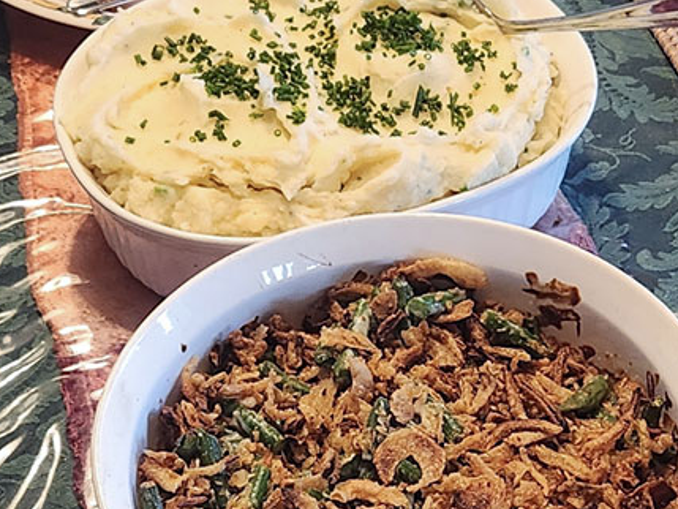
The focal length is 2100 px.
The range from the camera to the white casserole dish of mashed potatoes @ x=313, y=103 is 96 centimetres.
